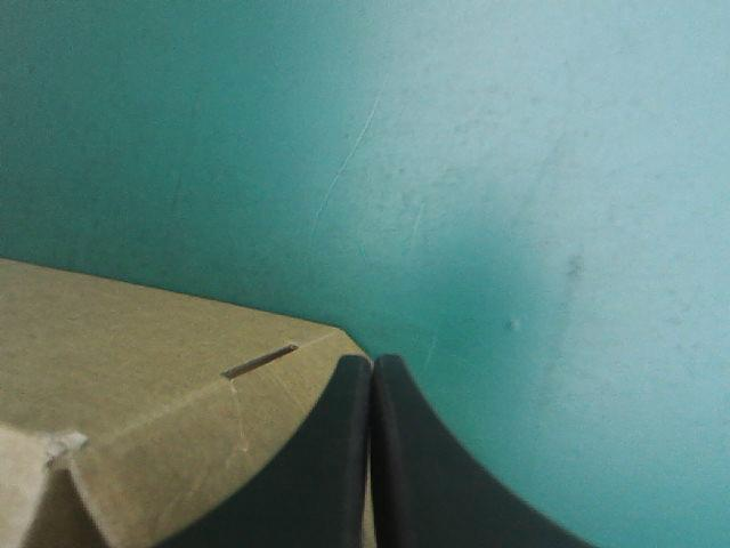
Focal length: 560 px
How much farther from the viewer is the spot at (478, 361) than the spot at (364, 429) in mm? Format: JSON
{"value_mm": 168}

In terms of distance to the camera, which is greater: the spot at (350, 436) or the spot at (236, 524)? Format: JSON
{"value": "spot at (350, 436)"}

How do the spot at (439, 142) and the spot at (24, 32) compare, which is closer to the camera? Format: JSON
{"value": "spot at (439, 142)"}

